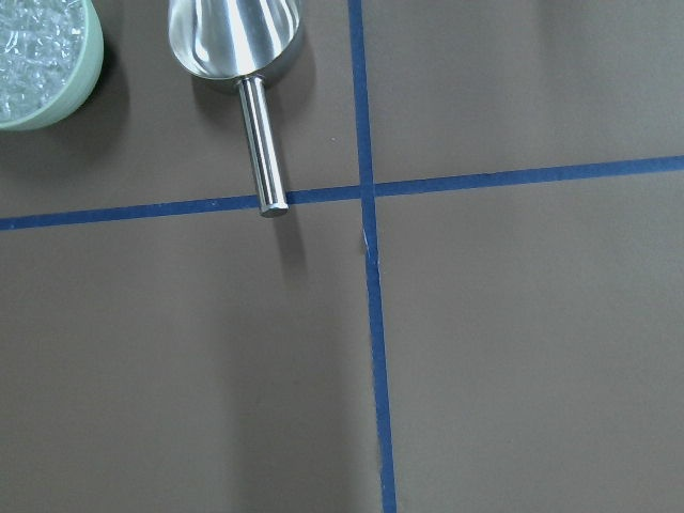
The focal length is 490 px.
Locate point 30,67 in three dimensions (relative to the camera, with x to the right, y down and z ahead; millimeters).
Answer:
(-232, -139, 365)

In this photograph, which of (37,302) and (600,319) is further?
(37,302)

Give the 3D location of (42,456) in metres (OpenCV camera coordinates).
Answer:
(-0.238, 0.160, 0.388)

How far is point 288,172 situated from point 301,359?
14.2 cm

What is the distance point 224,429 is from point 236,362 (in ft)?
0.166

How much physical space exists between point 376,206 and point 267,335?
0.416 feet

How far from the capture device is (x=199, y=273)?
0.382m

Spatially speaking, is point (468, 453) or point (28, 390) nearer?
point (468, 453)

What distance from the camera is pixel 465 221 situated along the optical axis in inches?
14.23

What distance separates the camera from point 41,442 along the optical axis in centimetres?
38.9

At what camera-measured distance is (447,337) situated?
0.359 m

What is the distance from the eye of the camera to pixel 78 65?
0.337 metres

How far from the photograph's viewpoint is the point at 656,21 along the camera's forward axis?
353 mm

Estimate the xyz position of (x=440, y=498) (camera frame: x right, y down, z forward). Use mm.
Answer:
(70, 175, 355)

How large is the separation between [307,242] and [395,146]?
97 mm

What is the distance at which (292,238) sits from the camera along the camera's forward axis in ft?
1.230

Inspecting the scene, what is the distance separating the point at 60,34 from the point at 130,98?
6.3 centimetres

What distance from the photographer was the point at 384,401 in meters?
0.362

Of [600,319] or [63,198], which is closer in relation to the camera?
[600,319]

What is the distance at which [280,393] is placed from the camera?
0.371 m

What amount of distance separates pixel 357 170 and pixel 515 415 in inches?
8.31
